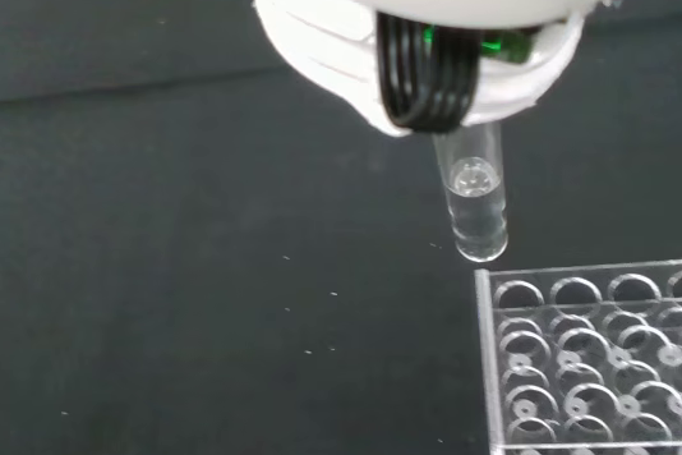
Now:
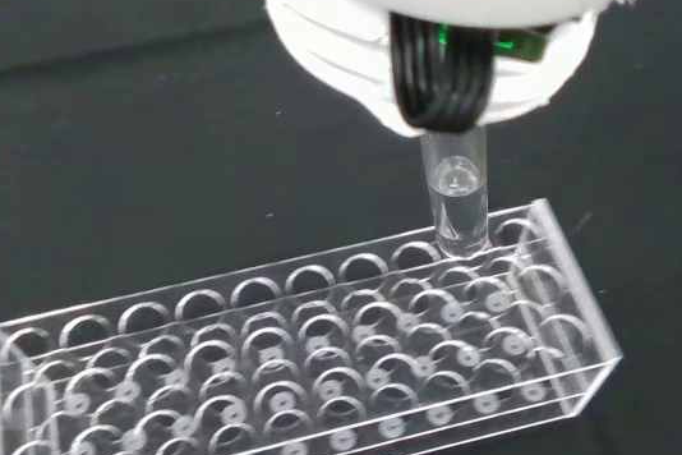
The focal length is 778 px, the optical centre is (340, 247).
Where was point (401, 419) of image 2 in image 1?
out of view
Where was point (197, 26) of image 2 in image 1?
[638, 17]
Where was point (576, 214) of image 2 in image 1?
out of view
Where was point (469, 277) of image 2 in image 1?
out of view
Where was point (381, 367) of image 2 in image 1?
out of view
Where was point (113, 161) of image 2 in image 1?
[550, 141]
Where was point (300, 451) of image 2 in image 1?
out of view
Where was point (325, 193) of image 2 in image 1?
out of view
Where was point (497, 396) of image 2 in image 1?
out of view
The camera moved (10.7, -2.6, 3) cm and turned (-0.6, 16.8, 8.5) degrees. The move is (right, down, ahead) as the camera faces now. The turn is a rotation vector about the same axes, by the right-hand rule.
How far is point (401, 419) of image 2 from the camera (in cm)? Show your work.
Match in image 1: out of view, so can't triangulate
Estimated depth ≈ 37.9 cm
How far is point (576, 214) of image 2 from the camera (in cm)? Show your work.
Match in image 1: out of view, so can't triangulate
Estimated depth ≈ 44.1 cm
